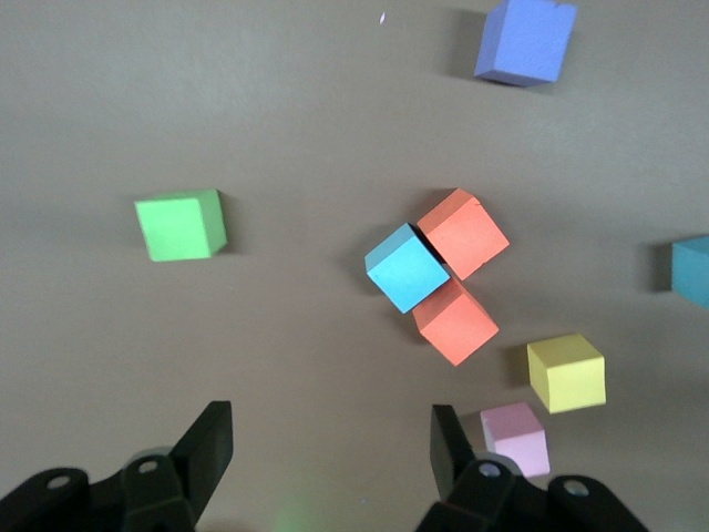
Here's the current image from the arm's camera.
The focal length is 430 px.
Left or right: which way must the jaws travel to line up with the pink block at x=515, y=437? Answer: The answer is right.
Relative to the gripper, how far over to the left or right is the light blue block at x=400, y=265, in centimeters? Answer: Approximately 5.2 cm right.
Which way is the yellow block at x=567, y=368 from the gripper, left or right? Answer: Looks like right.
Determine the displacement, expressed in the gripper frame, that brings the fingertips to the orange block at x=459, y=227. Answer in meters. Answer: Shift 0.109 m right, 0.082 m up and 0.265 m forward.
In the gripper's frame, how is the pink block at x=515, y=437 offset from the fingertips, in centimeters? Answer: Measured from the fingertips in the end effector's frame, the pink block at x=515, y=437 lies 19.5 cm right, 16.2 cm down and 32.4 cm forward.
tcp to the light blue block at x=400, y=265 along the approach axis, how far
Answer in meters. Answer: 0.273 m or so.
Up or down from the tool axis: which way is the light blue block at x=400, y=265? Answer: Move the gripper up.
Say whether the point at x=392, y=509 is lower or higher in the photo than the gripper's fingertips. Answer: The point at x=392, y=509 is lower in the photo.
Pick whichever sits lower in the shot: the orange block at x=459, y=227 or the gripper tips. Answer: In the shot, the gripper tips appear lower than the orange block at x=459, y=227.
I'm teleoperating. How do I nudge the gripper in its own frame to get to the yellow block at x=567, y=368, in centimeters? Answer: In the end effector's own frame, reaching the yellow block at x=567, y=368 takes a move of 24.2 cm right, 7.3 cm down and 30.3 cm forward.
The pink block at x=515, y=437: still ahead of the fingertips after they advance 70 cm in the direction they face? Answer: no
